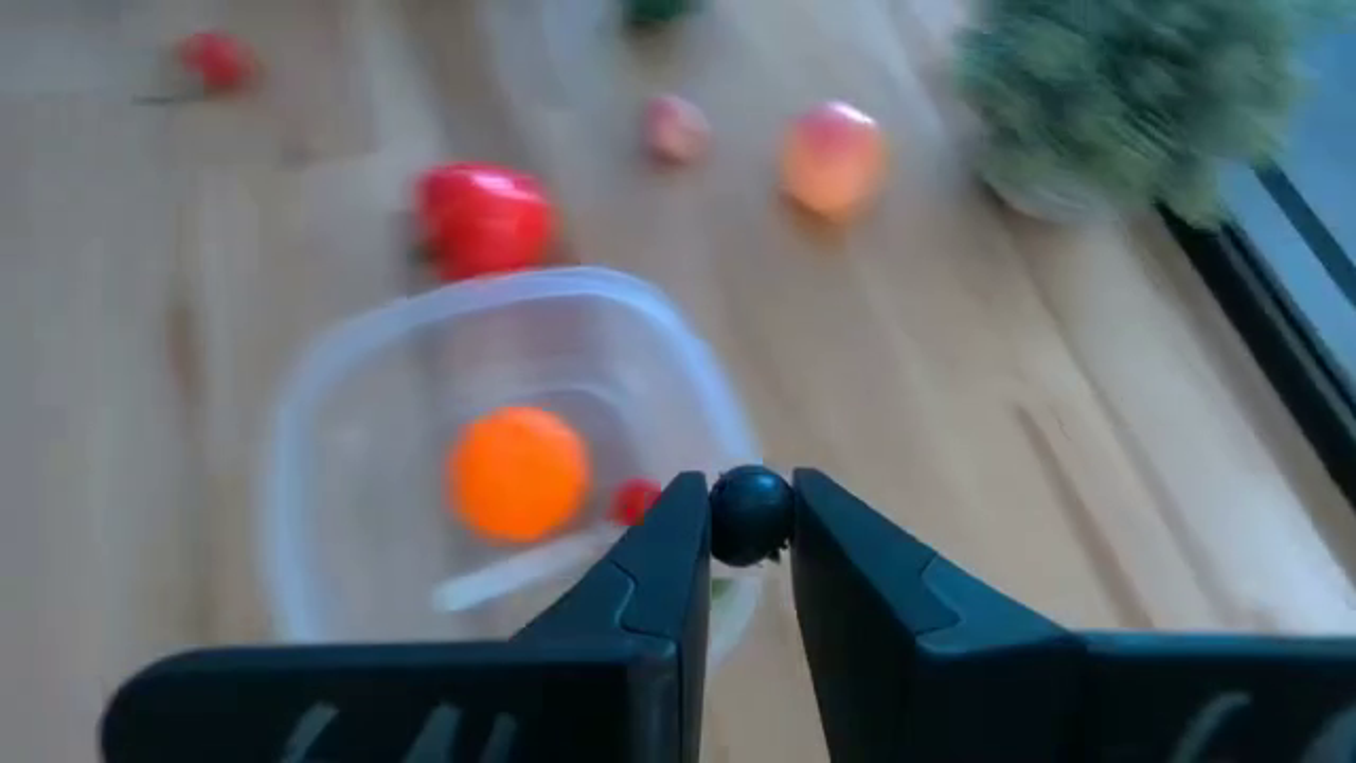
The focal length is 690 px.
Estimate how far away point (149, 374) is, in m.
0.298
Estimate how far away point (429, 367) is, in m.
0.310
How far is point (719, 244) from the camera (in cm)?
35.4
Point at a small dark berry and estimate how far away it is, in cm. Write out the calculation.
Location: (746, 509)
Edge pixels: (748, 465), (756, 562)
Apparent span = √((756 - 748)² + (562 - 465)²) = 97 px
Physical span ≈ 1.4 cm
Depth = focal length · physical span / apparent span = 690 · 1.4 / 97 = 10.0 cm
